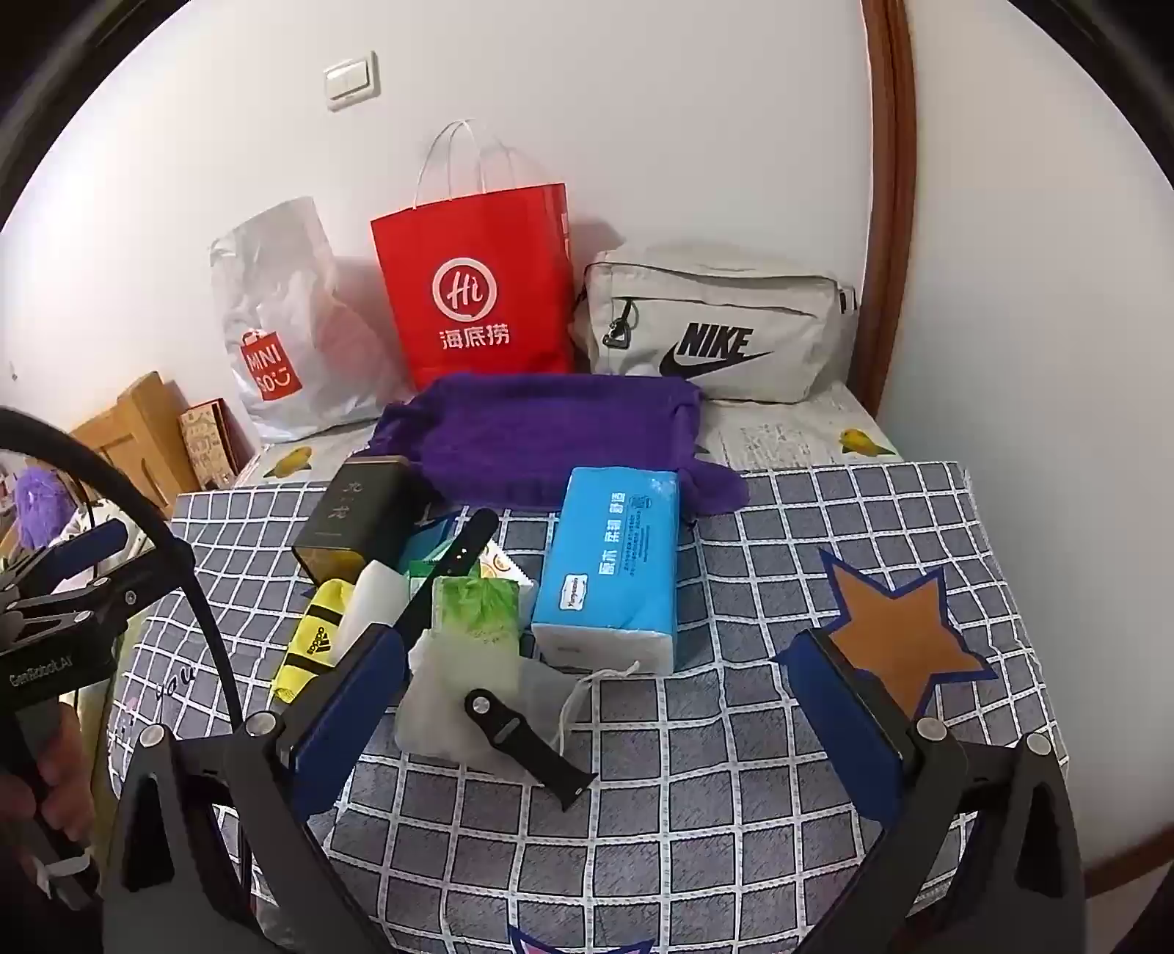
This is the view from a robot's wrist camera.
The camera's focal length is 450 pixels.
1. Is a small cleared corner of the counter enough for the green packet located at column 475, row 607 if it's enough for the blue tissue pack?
yes
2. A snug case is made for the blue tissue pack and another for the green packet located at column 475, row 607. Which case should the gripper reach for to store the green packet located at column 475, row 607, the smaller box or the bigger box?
the smaller box
